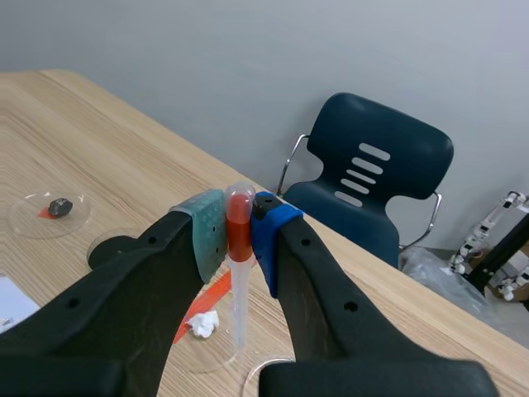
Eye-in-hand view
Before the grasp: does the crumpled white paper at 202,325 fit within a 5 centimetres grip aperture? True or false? true
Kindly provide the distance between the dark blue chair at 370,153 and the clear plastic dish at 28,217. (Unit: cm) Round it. The distance is about 94 centimetres.
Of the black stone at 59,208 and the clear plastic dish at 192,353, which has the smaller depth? The clear plastic dish, it seems.
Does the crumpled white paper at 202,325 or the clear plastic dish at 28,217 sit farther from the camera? The clear plastic dish is further away.
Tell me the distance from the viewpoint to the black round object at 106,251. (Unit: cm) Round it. It's 40 centimetres away.
